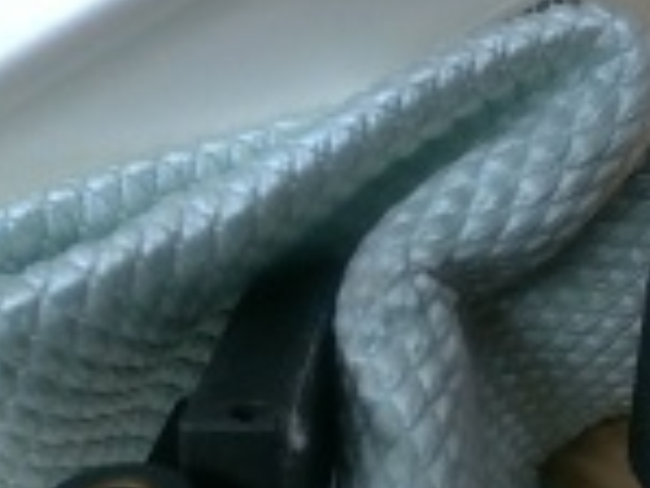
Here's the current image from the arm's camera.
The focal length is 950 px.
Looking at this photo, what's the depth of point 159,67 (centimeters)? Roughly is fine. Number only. 10
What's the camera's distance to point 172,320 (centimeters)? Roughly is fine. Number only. 9
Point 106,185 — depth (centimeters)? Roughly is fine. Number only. 9
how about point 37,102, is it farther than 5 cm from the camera yes
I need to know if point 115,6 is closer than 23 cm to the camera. yes
